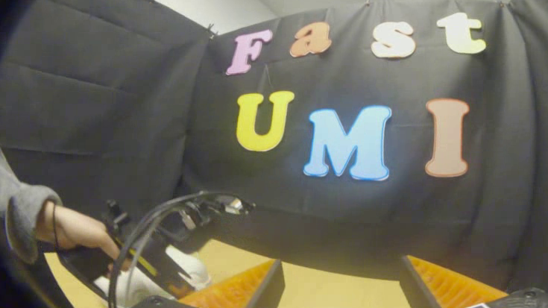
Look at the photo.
1. What is the true 3D distance from the surface at (449, 67) to the surface at (238, 37) in m? Number only.
1.214
2. Tell me how far it is between the surface at (230, 93) and the surface at (262, 170). Report lengths in m. Number only.
0.524
3. At what distance from the camera does the surface at (493, 22) appear in m? Number only.
0.512
